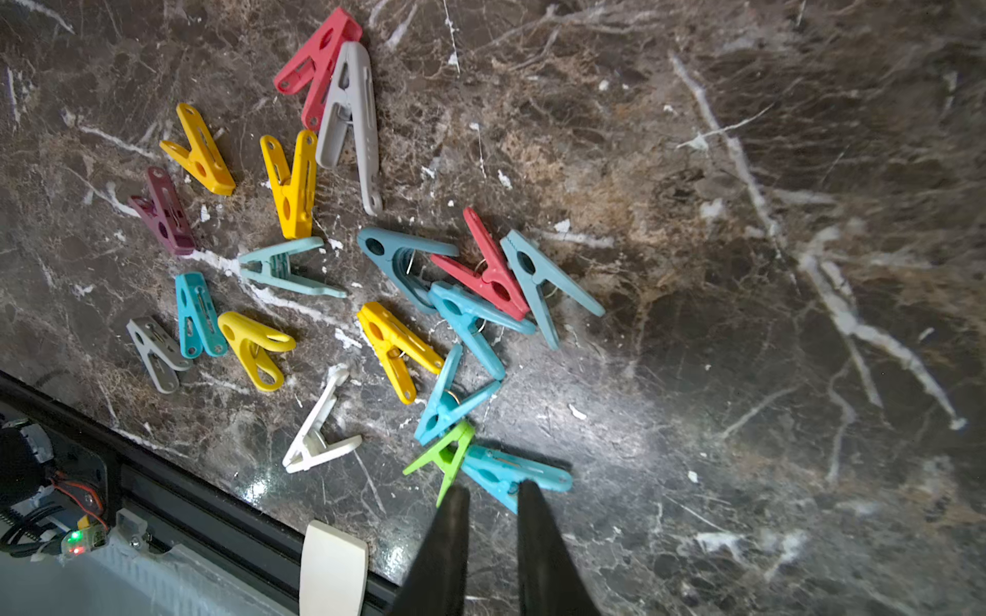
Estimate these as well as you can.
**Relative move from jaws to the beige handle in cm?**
left: 10.7 cm, down: 16.4 cm, forward: 7.0 cm

